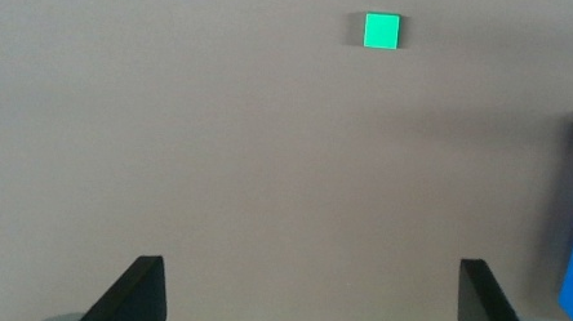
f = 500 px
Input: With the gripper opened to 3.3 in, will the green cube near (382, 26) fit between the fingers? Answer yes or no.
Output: yes
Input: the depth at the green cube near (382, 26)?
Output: Looks like 539 mm.
